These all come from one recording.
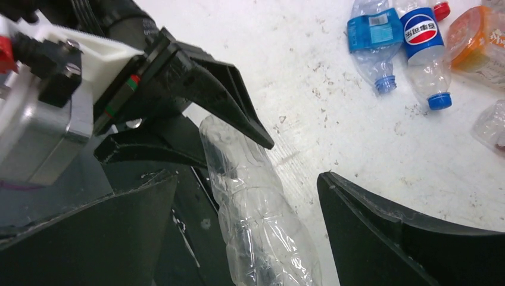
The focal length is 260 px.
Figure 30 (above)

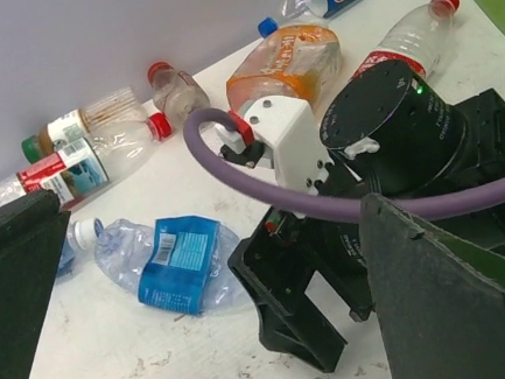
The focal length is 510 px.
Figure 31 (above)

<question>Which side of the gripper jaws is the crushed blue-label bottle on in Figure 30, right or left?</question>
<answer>right</answer>
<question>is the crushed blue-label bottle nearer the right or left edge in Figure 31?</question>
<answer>left</answer>
